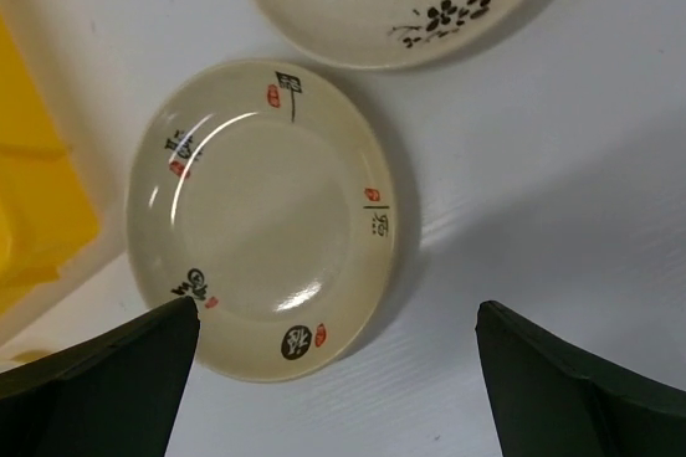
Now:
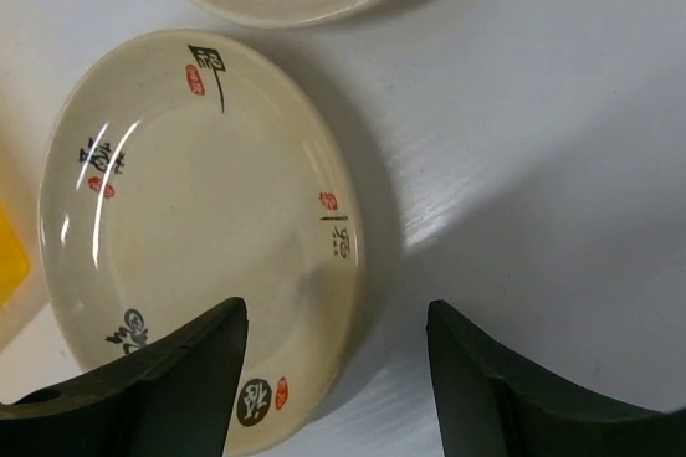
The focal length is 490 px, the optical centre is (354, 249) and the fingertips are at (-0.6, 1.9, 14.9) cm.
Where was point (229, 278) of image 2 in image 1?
[282, 249]
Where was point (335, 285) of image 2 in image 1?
[371, 256]
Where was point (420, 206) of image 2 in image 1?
[437, 204]
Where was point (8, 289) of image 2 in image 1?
[73, 249]
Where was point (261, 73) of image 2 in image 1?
[331, 98]
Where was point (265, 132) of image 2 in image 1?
[326, 140]
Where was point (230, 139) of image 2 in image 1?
[295, 143]
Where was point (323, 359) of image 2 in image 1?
[357, 310]
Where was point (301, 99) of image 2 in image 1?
[361, 119]
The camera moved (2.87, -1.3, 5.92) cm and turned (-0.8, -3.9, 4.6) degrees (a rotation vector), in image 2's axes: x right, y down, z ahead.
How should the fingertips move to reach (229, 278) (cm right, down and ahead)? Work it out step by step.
Same point in image 1: (282, 249)
Lens distortion: small
Without the rotation = (282, 249) rotated by (0.8, 3.9, -4.6) degrees = (316, 247)
Parallax in x = 316 - 229 = 87 px
Pixels from centre = 316 - 354 = -38 px
Depth = (focal length × move right - pixels from centre × move ahead) / parallax = (490 × 2.87 - (-38) × 5.92) / 87 = (1406.3 - (-224.96)) / 87 = 1631.26 / 87 = 18.8 cm
Right of the camera = (x - centre x) × depth / focal length = (229 - 354) × 18.8 / 490 = -4.8 cm
Down from the camera = (y - centre y) × depth / focal length = (278 - 249) × 18.8 / 490 = 1.1 cm
From the fingertips = (right, down, depth) - fingertips = (-4.8, 1.1, 18.8) - (-0.6, 1.9, 14.9) = (-4.2, -0.8, 3.9) cm
Is that point where the fingertips would close? no
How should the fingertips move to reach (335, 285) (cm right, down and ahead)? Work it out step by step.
Same point in image 1: (371, 256)
Lens distortion: small
Without the rotation = (371, 256) rotated by (0.8, 3.9, -4.6) degrees = (405, 246)
Parallax in x = 405 - 335 = 70 px
Pixels from centre = 405 - 354 = 51 px
Depth = (focal length × move right - pixels from centre × move ahead) / parallax = (490 × 2.87 - 51 × 5.92) / 70 = (1406.3 - 301.92) / 70 = 1104.38 / 70 = 15.8 cm
Right of the camera = (x - centre x) × depth / focal length = (335 - 354) × 15.8 / 490 = -0.6 cm
Down from the camera = (y - centre y) × depth / focal length = (285 - 249) × 15.8 / 490 = 1.2 cm
From the fingertips = (right, down, depth) - fingertips = (-0.6, 1.2, 15.8) - (-0.6, 1.9, 14.9) = (0.0, -0.7, 0.9) cm
Is that point where the fingertips would close? maybe
